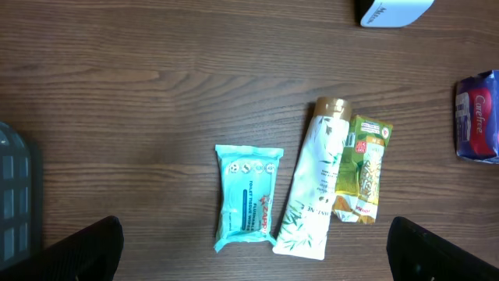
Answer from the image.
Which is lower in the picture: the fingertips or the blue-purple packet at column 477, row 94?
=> The fingertips are lower in the picture.
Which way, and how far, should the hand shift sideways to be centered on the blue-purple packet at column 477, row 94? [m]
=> The TCP must translate sideways to align with the blue-purple packet at column 477, row 94, by 0.323 metres to the right.
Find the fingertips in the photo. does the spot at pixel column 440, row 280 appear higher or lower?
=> In the photo, the spot at pixel column 440, row 280 appears lower than the fingertips.
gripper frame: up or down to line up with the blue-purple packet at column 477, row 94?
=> In the end effector's frame, pointing straight at the blue-purple packet at column 477, row 94 requires the gripper to move down.
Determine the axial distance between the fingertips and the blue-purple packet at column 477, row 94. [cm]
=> The remaining forward travel before the fingers are even with the blue-purple packet at column 477, row 94 is 28.0 centimetres.
